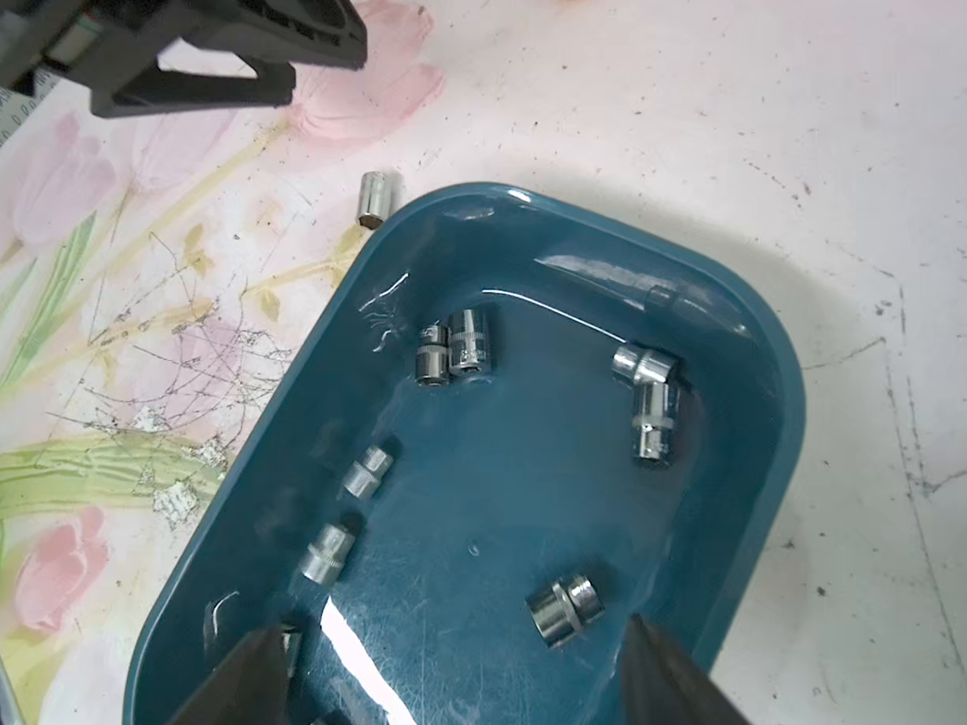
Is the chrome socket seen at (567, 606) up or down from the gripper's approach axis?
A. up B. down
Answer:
B.
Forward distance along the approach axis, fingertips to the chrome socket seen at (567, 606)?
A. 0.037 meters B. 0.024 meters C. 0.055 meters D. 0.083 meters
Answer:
D.
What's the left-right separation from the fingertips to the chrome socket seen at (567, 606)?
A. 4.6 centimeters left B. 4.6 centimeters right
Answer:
B.
